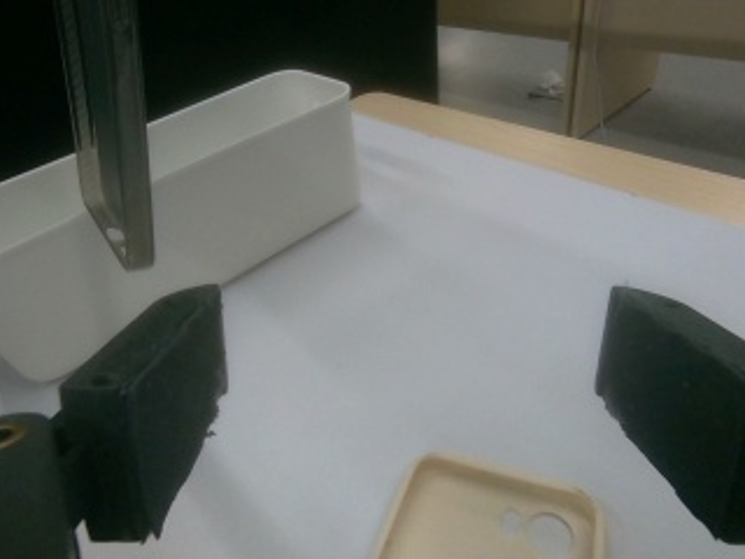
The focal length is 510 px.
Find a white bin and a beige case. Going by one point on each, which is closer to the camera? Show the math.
White bin: at (12, 259), depth ≈ 26.1 cm
Beige case: at (471, 511), depth ≈ 21.5 cm
Depths: 21.5 < 26.1
Closer: beige case
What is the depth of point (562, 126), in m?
1.837
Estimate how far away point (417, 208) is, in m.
0.397
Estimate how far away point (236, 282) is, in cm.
35.9
